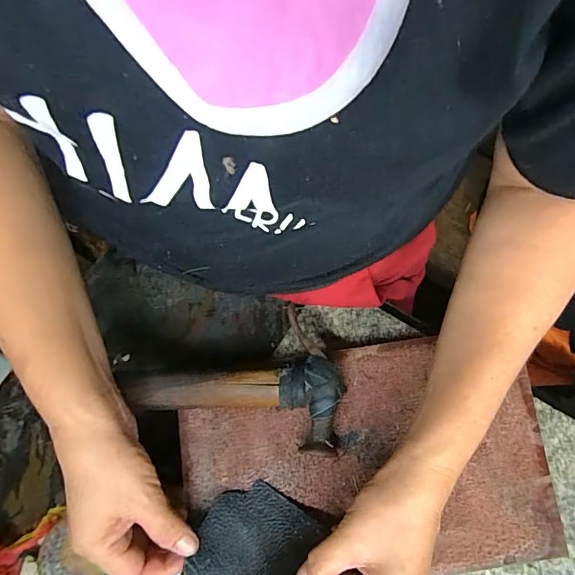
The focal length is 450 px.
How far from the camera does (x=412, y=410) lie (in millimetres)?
331

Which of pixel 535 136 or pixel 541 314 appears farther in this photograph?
pixel 541 314

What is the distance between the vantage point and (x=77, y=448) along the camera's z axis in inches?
11.21

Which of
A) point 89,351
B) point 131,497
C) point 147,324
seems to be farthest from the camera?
point 147,324

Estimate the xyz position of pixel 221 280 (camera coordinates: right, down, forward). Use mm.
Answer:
(-45, -1, 342)

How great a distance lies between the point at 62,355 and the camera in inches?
11.83

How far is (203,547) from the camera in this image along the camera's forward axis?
0.304m

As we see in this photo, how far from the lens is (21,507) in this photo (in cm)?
38.5

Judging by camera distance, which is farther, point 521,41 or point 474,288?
point 474,288

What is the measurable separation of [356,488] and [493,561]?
0.113m

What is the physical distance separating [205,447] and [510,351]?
0.777 ft

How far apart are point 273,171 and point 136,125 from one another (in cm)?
6.4

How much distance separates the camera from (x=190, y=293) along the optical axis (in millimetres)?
437

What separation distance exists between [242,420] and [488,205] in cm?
24.1

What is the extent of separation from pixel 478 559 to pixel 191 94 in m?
0.337

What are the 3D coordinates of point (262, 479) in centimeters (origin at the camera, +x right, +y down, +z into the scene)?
(-1.9, 14.9, 33.0)

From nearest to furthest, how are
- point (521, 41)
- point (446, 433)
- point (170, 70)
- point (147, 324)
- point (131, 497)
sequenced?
point (521, 41) < point (170, 70) < point (446, 433) < point (131, 497) < point (147, 324)

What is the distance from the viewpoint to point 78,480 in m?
0.283

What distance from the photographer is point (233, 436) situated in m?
0.343

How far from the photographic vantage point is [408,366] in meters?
0.346

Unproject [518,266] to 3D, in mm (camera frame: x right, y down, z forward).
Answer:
(146, -12, 269)

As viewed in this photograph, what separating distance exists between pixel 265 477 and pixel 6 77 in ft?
0.893

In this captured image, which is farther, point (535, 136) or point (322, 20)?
point (535, 136)
